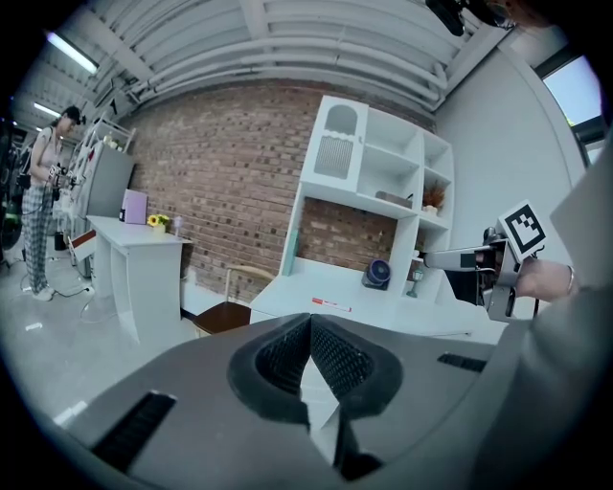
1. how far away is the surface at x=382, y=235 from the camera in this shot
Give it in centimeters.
I'd estimate 104.0 cm.
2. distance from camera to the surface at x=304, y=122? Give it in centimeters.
Somewhere near 100.9 cm.
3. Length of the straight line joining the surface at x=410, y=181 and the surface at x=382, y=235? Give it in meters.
approx 0.441 m
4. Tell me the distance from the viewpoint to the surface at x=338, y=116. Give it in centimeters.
Roughly 69.8 cm from the viewpoint.
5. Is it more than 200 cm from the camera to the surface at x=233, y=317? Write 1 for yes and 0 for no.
0
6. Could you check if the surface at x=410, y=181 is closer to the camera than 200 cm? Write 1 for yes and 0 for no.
1
